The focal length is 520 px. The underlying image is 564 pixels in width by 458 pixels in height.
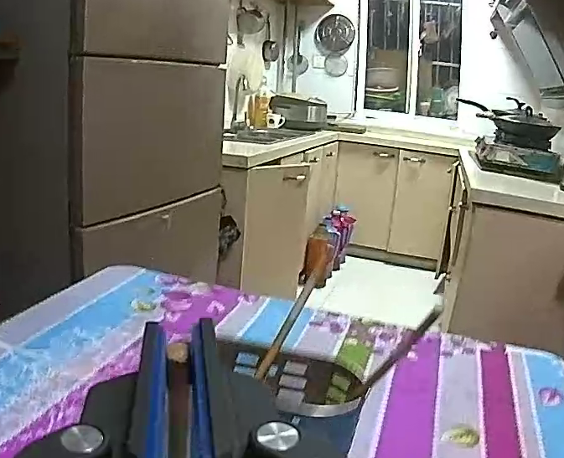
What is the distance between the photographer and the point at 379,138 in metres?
3.13

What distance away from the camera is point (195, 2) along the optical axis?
1.19 metres

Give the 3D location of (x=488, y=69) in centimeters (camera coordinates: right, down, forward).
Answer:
(145.1, -105.8, 320.9)

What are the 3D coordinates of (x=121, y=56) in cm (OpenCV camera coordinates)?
(-32.2, -35.9, 98.3)

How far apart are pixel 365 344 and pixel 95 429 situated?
2.121 feet

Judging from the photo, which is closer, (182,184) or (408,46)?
(182,184)

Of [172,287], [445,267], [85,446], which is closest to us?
[85,446]

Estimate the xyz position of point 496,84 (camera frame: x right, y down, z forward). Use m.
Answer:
(1.484, -0.938, 3.171)

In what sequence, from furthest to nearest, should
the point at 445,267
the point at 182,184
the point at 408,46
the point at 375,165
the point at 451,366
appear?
the point at 408,46 → the point at 375,165 → the point at 445,267 → the point at 182,184 → the point at 451,366

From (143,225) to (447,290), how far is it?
60.35 inches

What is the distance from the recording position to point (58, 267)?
1.03 metres

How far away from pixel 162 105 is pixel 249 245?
36.39 inches

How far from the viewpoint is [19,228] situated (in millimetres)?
1056

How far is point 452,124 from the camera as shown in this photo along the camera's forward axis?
347.8 cm

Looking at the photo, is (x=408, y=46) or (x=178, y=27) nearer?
(x=178, y=27)

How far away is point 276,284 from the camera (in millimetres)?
2204

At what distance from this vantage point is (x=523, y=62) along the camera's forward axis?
2.96 meters

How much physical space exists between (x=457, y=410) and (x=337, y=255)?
2479 millimetres

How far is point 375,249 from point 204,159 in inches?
84.16

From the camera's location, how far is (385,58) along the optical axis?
11.617 ft

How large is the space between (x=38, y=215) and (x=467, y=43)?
321.0 cm

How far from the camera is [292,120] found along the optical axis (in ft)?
10.23

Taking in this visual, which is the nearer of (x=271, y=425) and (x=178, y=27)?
(x=271, y=425)
